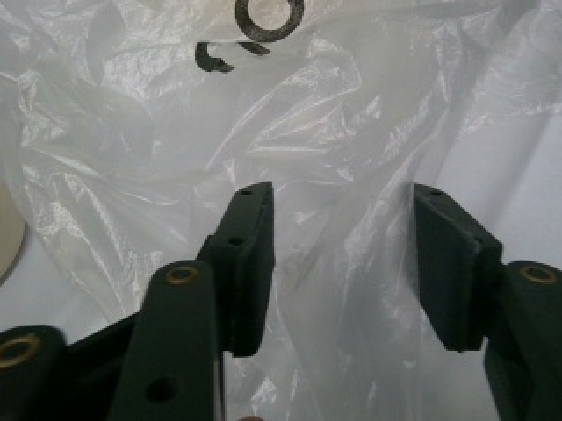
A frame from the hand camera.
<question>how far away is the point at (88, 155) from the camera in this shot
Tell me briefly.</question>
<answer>Looks like 16.5 centimetres.</answer>
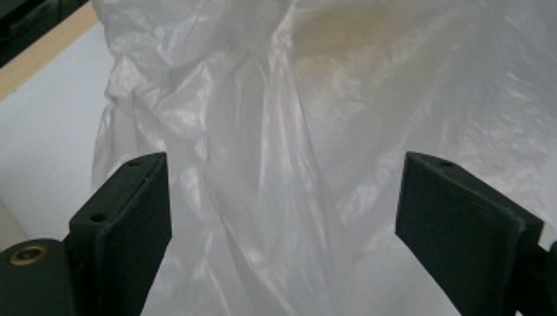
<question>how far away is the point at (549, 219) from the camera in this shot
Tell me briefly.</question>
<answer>Looks like 18.8 centimetres.</answer>
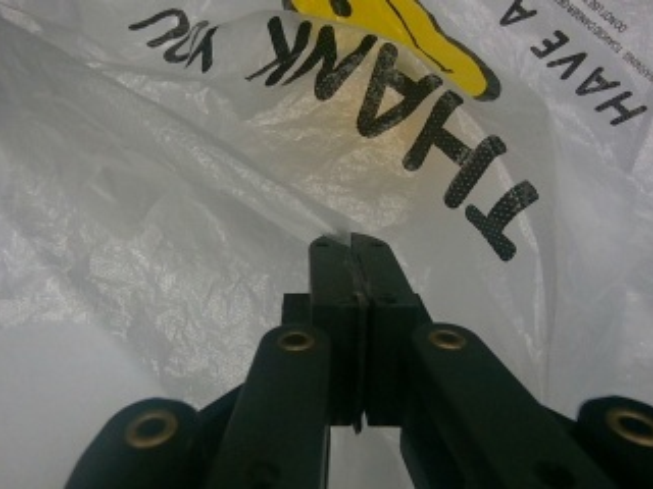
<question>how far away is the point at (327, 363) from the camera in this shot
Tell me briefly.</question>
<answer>Looks like 6.8 centimetres.</answer>
